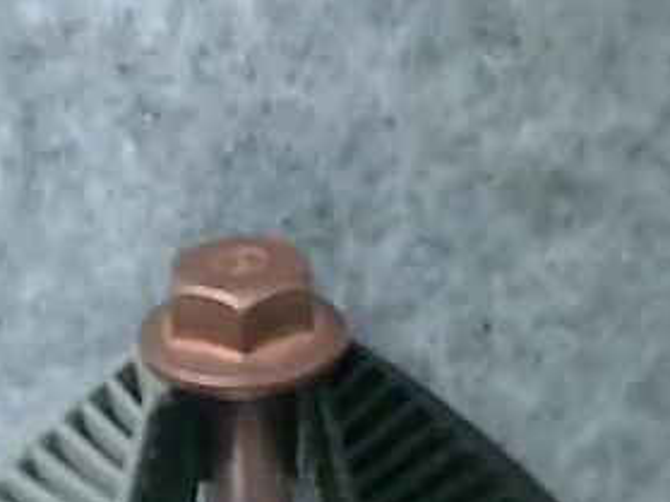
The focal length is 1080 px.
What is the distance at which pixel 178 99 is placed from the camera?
13.2 cm

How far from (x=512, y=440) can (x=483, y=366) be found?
0.034 ft

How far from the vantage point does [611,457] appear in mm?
140

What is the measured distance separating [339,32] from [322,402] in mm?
49

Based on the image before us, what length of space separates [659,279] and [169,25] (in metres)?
0.070

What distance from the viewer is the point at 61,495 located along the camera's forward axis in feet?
0.325

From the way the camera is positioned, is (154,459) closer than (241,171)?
Yes

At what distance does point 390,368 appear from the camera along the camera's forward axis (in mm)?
111

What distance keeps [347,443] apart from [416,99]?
0.160ft

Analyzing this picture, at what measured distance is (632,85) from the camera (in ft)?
0.452

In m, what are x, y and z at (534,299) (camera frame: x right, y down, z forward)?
(0.025, 0.006, 0.138)

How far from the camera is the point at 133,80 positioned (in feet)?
0.431

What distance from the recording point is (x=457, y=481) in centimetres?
9.8

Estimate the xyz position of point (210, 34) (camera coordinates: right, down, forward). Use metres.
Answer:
(-0.015, -0.026, 0.132)

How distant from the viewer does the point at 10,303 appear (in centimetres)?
13.2

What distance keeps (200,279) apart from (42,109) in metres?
0.037

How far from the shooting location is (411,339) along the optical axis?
0.137 meters

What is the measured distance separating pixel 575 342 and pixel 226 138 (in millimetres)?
51

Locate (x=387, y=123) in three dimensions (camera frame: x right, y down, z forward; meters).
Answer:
(0.007, -0.016, 0.135)
